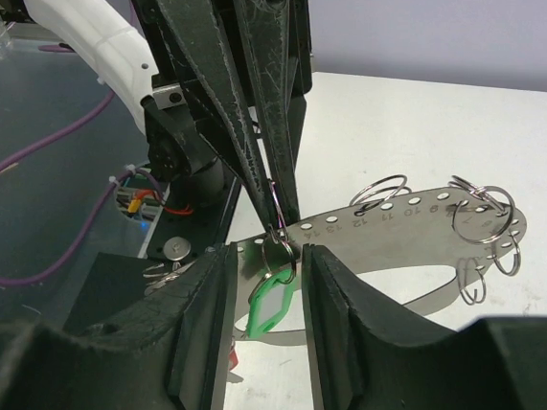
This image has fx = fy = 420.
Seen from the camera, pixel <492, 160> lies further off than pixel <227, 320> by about 39.9cm.
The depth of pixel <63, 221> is 48.9cm.
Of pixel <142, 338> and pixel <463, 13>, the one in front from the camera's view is pixel <142, 338>.
